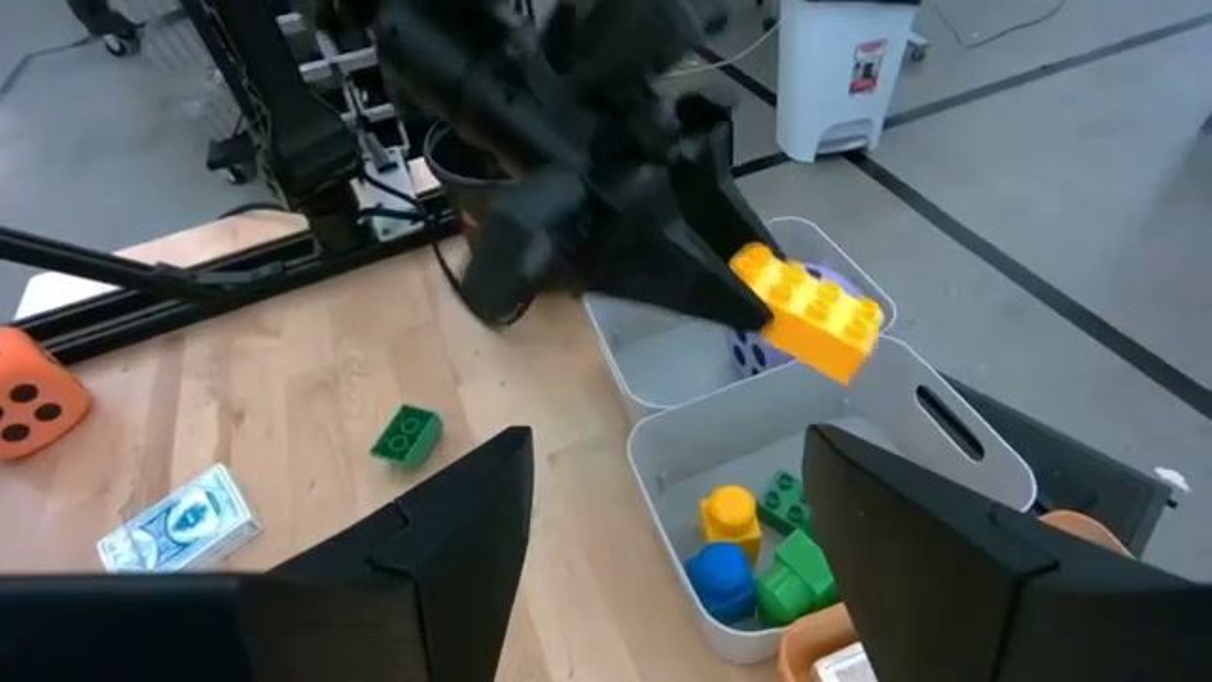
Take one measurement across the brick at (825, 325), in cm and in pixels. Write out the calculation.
Real size ~ 5.4 cm
Edges: (747, 285), (871, 349)
Size in pixels = sqrt((871 - 747)**2 + (349 - 285)**2) = 140 px
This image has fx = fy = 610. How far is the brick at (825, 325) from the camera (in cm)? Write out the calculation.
Distance from the camera = focal length * real size / size in pixels = 610 * 5.4 / 140 = 23.5 cm
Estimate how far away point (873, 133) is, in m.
2.152
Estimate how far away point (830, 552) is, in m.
0.095
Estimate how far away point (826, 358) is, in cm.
24.2
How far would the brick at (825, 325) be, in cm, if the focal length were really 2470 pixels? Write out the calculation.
Distance from the camera = focal length * real size / size in pixels = 2470 * 5.4 / 140 = 95.3 cm
